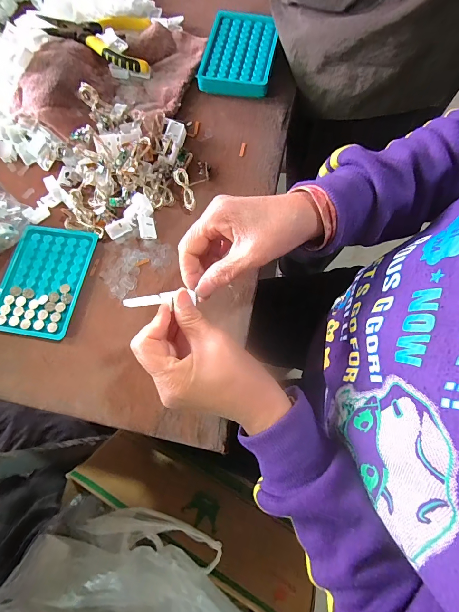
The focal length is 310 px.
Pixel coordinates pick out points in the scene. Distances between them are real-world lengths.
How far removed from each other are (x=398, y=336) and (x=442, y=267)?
0.051 meters

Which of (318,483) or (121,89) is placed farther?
(121,89)

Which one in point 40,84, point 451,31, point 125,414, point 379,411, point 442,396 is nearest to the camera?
point 442,396

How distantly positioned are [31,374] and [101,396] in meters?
0.084

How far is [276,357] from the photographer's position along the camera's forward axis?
1.844 feet

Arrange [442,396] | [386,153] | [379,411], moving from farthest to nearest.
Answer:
1. [386,153]
2. [379,411]
3. [442,396]

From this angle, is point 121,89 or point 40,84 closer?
point 40,84

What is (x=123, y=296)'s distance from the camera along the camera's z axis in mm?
359

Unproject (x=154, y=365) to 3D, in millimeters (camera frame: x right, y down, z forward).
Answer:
(-52, 41, 216)

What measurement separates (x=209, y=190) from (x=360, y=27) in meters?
0.251

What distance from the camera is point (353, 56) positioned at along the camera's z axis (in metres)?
0.389

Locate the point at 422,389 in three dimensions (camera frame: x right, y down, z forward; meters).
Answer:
(0.110, 0.047, 0.178)

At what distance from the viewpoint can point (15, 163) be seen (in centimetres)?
43.0

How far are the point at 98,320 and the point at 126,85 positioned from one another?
13.62 inches

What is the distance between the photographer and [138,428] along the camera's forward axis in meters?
0.309

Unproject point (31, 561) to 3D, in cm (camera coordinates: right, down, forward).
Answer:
(-28.3, 36.5, 44.8)

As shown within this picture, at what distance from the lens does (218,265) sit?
249 millimetres

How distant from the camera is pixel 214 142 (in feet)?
1.381

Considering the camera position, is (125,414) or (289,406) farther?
(125,414)

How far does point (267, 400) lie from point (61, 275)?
281 millimetres

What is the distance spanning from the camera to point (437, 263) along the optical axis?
8.03 inches

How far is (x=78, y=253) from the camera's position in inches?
14.72

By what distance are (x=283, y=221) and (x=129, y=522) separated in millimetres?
465
